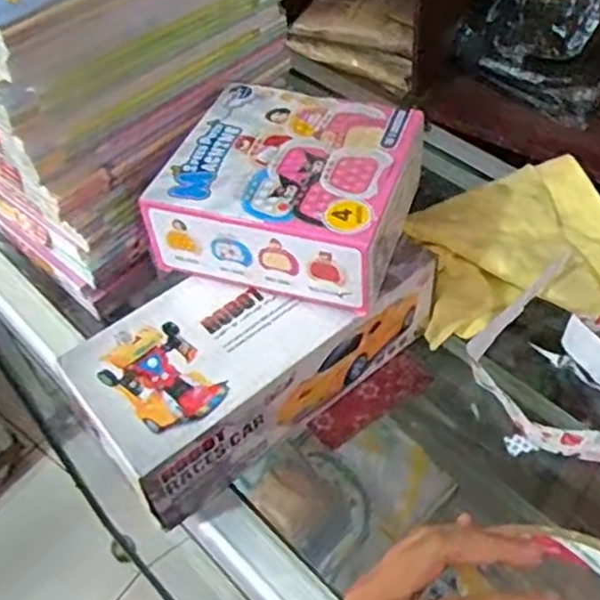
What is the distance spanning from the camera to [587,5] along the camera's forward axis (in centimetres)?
78.0

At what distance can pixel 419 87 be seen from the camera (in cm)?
88.8

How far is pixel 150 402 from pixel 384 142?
20.5 centimetres

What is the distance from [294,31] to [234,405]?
29.20 inches

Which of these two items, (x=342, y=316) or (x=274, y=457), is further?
(x=274, y=457)

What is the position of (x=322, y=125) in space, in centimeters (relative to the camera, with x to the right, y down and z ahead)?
(1.5, -11.4, 43.4)

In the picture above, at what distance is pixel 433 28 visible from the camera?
32.64 inches

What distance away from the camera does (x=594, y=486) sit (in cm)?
122.2

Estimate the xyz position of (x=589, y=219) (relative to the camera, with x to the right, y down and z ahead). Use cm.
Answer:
(23.5, -6.6, 53.5)

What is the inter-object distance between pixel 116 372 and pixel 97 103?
0.526 ft

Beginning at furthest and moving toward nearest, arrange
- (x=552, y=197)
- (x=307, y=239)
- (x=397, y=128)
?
(x=552, y=197)
(x=397, y=128)
(x=307, y=239)

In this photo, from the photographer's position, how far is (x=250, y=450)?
42.1 cm

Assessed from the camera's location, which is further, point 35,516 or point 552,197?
point 35,516

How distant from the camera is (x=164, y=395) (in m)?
0.384

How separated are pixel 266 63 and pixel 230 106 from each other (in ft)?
0.230

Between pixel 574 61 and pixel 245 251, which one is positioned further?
pixel 574 61

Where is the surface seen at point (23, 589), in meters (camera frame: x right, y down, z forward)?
(-0.542, 0.566, 1.465)

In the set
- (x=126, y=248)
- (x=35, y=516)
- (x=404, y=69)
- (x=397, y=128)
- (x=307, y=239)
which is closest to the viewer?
(x=307, y=239)

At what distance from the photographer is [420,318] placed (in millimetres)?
471

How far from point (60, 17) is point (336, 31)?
2.145 ft

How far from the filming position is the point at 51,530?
1.496m

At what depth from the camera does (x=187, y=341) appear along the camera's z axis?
405 millimetres

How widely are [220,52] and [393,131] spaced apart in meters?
0.136
